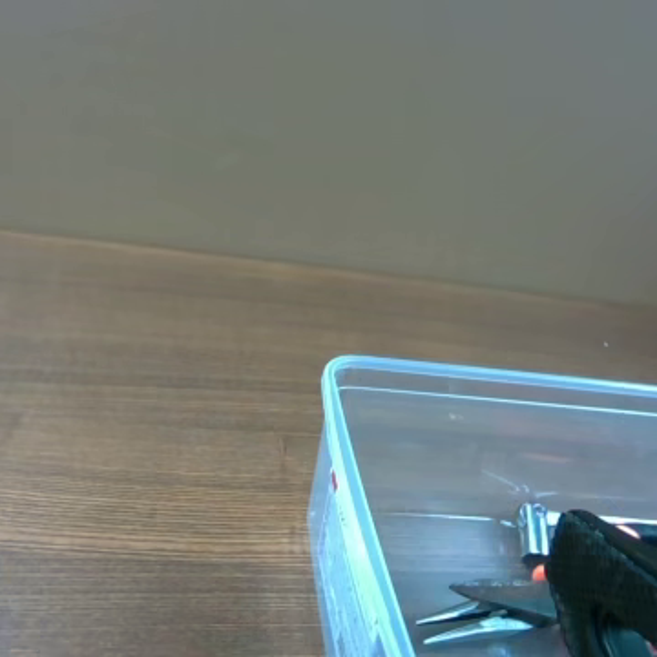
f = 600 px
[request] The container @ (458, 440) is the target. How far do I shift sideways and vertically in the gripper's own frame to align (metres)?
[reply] You'd move 0.100m to the right and 0.122m down.
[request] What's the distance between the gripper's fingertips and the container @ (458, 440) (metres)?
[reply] The container @ (458, 440) is 0.247m away.
